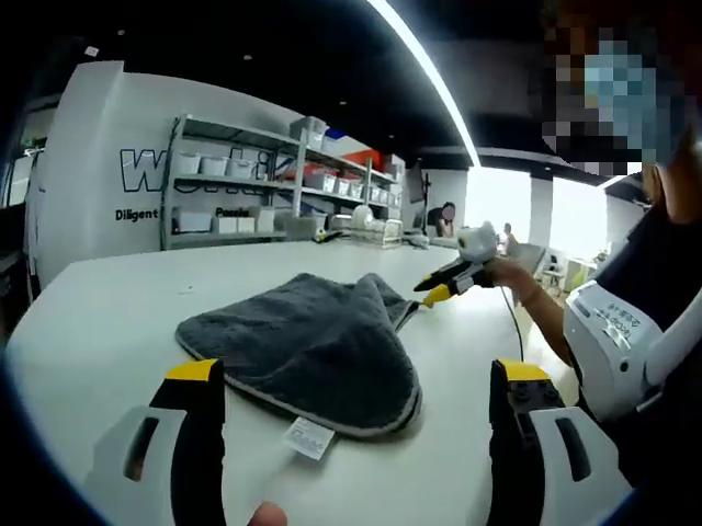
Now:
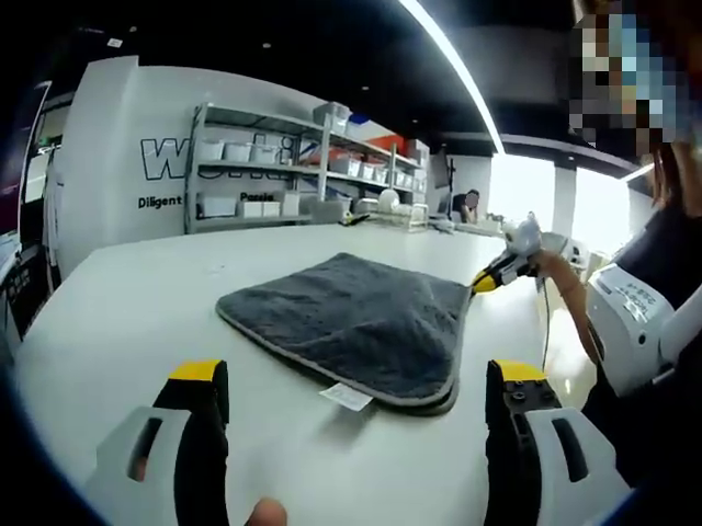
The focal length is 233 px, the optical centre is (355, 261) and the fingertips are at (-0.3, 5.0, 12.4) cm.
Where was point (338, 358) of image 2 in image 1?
[296, 389]
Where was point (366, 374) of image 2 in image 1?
[326, 405]
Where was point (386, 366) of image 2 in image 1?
[345, 395]
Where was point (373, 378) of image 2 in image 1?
[333, 409]
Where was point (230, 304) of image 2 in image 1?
[189, 330]
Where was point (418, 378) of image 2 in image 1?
[377, 405]
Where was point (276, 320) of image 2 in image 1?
[234, 349]
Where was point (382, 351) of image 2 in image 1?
[341, 379]
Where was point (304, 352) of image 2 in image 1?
[259, 384]
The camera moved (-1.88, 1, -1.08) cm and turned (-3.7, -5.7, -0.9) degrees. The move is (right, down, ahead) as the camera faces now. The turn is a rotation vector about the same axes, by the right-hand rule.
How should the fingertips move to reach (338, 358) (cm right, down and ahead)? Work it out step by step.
Same point in image 1: (296, 389)
Lens distortion: too large to triangulate
Estimated depth ~ 19.7 cm
Right of the camera ~ -1.5 cm
Down from the camera ~ 8.7 cm
Offset = (right, down, depth) - fingertips = (-1.5, 8.7, 19.7) - (-0.3, 5.0, 12.4) = (-1.2, 3.7, 7.3) cm
If I closed now, would that point be between the fingertips? no
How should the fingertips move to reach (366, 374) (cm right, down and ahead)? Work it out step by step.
Same point in image 1: (326, 405)
Lens distortion: too large to triangulate
Estimated depth ~ 18.3 cm
Right of the camera ~ 1.0 cm
Down from the camera ~ 9.6 cm
Offset = (right, down, depth) - fingertips = (1.0, 9.6, 18.3) - (-0.3, 5.0, 12.4) = (1.3, 4.6, 5.9) cm
If I closed now, would that point be between the fingertips? no
